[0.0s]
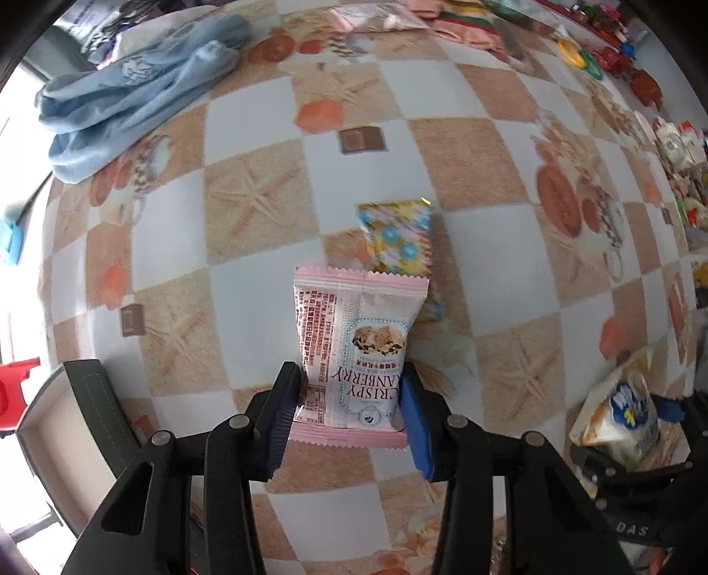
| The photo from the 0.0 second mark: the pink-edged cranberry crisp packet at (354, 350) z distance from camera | 10.9 centimetres |
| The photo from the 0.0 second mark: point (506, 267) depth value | 13.6 centimetres |
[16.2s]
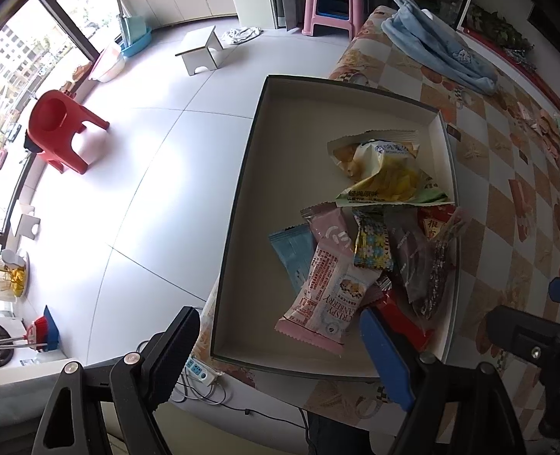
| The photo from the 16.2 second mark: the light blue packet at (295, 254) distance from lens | 20.6 centimetres |
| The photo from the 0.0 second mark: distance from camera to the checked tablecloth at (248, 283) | 13.8 centimetres |
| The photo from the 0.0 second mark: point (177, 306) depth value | 13.9 centimetres |
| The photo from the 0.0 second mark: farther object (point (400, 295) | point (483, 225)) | point (483, 225) |
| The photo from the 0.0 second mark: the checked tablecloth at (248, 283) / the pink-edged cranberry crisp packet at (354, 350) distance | 6.9 centimetres |
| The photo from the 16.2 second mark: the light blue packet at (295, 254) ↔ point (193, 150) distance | 99.8 centimetres |
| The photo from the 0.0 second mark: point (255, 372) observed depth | 13.5 centimetres |
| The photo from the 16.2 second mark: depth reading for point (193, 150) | 102.2 centimetres |
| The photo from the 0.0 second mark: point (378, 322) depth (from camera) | 10.7 centimetres |
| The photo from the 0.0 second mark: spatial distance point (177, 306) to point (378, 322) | 11.7 centimetres |
